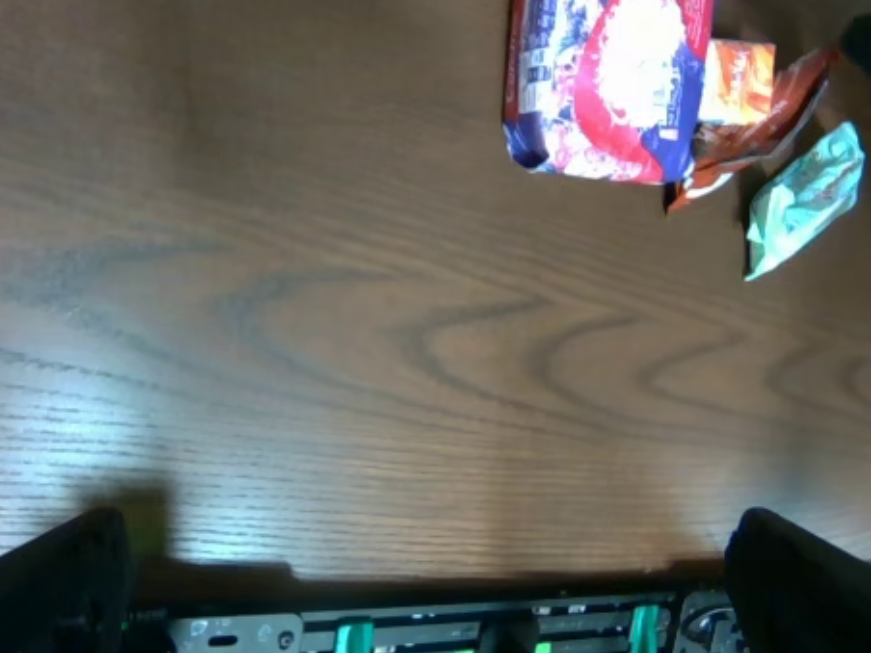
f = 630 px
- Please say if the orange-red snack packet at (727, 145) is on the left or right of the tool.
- Right.
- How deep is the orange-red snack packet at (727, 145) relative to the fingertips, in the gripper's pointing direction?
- 0.375 m.
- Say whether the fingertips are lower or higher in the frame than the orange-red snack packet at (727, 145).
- Lower.
